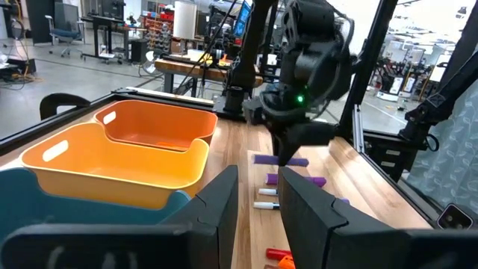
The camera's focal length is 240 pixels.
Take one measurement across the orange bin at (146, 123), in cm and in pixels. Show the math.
Real size ≈ 23.1 cm
Edges: (95, 116), (213, 133)
Apparent size = √((213 - 95)² + (133 - 116)²) = 119 px
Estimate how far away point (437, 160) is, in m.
1.93
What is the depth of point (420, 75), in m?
3.93
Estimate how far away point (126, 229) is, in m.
0.03
